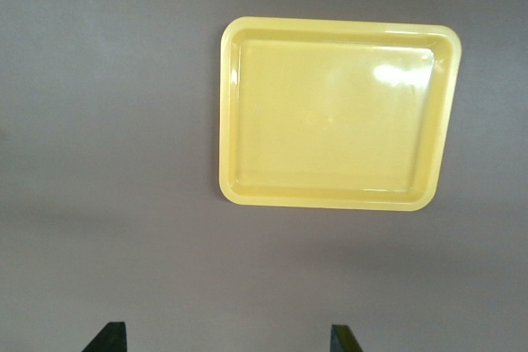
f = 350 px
(1) How far in the gripper's pointing direction does the yellow tray near (335, 108) lie beyond the fingertips, in centimeters? Tell me briefly.
Solution: 38.2 cm ahead.
(2) In the wrist view, how should the gripper be shifted to sit in line with the yellow tray near (335, 108), in centimeters? Tell me briefly.
Solution: Adjust 13.7 cm right and 16.2 cm up.
